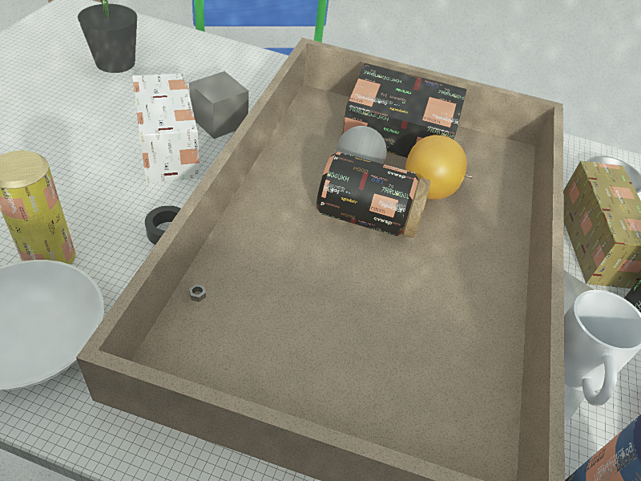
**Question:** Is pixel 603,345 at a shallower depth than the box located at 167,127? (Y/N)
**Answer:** Y

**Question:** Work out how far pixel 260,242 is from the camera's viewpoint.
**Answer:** Roughly 0.670 meters.

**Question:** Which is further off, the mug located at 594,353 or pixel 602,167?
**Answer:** The farther one is pixel 602,167.

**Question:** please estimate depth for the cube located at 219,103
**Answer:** About 0.762 meters.

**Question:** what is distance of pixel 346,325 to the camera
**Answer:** Close to 0.604 meters.

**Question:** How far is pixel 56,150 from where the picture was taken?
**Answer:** Its depth is about 0.745 meters.

